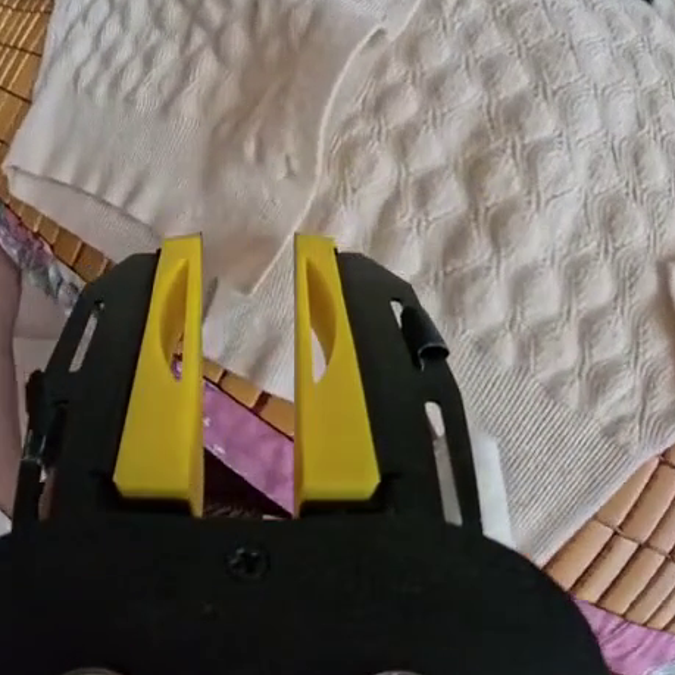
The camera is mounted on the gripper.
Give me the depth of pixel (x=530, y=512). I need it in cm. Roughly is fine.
Approx. 17 cm
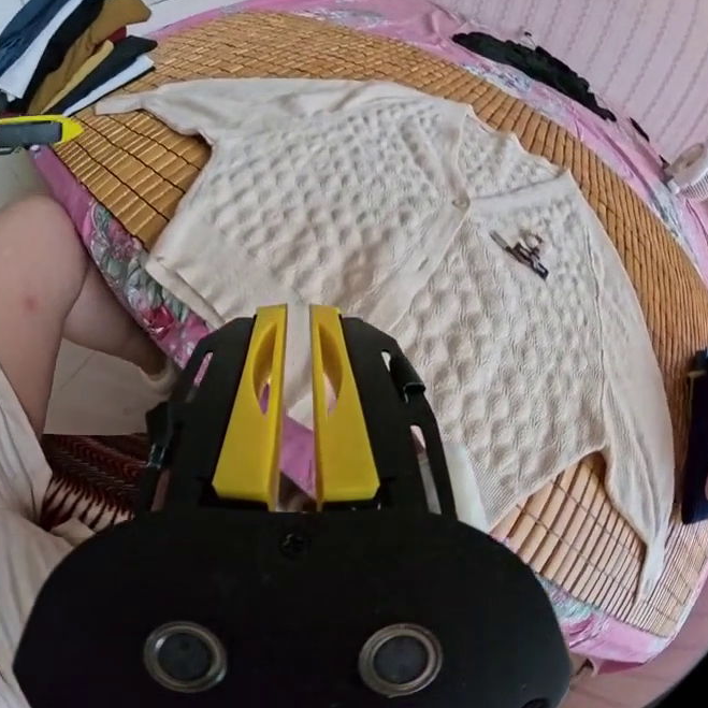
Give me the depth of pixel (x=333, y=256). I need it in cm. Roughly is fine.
Approx. 26 cm
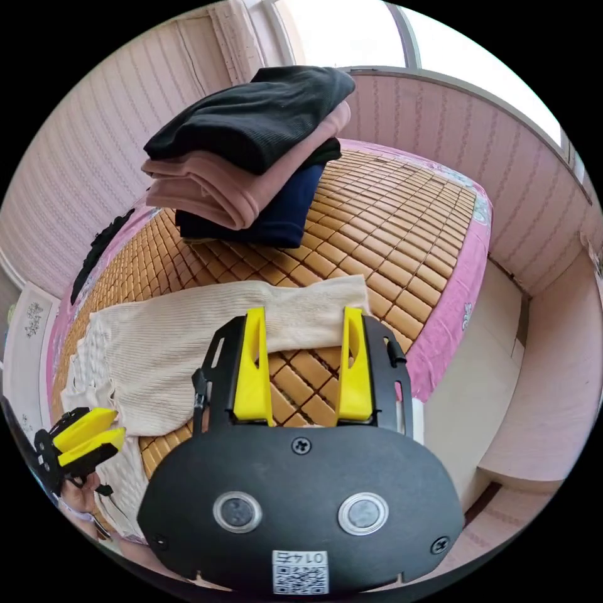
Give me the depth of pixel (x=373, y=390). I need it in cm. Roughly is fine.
Approx. 7 cm
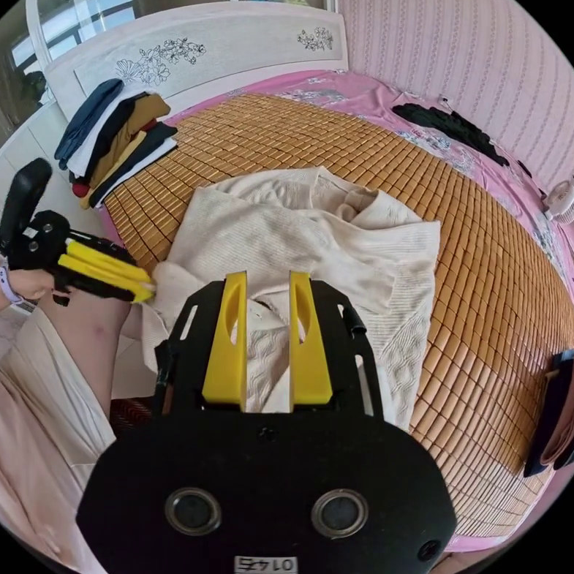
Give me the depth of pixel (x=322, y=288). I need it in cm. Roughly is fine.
Approx. 10 cm
